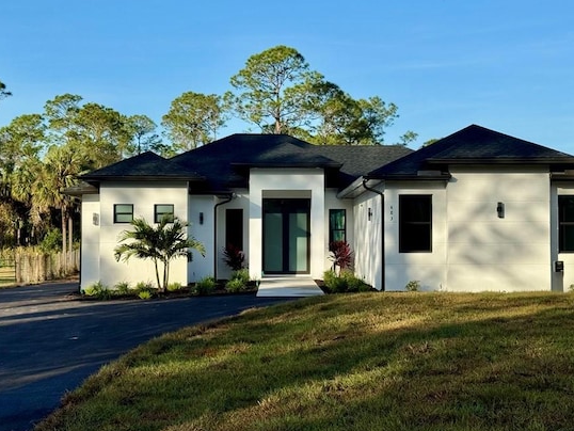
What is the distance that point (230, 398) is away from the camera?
5.25 meters

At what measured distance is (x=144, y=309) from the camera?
12.3 m

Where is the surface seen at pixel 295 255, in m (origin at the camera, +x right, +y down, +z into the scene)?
(0.27, 1.33, 19.17)

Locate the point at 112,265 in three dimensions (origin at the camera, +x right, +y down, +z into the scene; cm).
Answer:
(-476, 135, 1574)

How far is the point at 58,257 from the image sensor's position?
75.9 feet

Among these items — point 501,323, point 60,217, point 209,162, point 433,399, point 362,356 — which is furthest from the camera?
point 60,217

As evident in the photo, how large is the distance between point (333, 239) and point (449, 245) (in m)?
5.18

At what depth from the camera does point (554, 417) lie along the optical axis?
4.22 metres

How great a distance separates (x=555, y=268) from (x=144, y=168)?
11.1 m

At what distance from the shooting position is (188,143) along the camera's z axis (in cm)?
4348

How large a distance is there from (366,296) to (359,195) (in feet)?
18.7

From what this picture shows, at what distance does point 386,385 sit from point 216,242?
1301 cm

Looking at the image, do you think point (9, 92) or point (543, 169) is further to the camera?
point (9, 92)

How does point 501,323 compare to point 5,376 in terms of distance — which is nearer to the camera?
point 5,376

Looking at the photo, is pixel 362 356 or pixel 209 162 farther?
pixel 209 162

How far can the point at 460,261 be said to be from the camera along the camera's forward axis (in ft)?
45.7

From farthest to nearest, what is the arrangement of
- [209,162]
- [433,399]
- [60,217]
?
[60,217]
[209,162]
[433,399]

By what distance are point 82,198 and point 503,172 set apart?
38.4 ft

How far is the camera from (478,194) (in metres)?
14.0

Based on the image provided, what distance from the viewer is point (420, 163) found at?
14.1 meters

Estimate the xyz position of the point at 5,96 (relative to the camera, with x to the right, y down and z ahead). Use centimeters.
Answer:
(-1759, -745, 3589)

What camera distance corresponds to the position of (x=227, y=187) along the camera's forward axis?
1797 cm

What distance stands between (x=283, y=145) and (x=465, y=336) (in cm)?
1288
